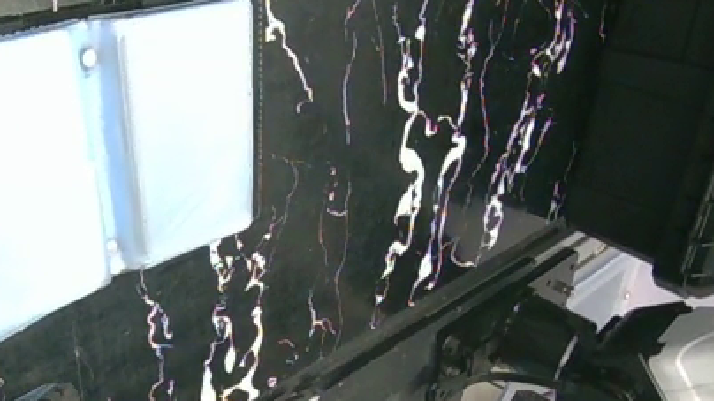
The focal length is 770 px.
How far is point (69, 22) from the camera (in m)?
0.245
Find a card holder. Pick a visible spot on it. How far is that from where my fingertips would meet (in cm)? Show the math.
Where the fingertips would meet: at (286, 399), depth ≈ 14.9 cm
Card holder: at (50, 131), depth ≈ 25.0 cm
Ahead = object depth − fingertip depth = 25.0 − 14.9 = 10.1 cm
Right of the fingertips ≈ -7.9 cm
Down from the fingertips ≈ -7.5 cm
Distance = √(ahead² + right² + down²) = √(10.1² + (-7.9)² + (-7.5)²) = 14.9 cm
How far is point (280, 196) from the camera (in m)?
0.360
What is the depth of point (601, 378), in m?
0.528
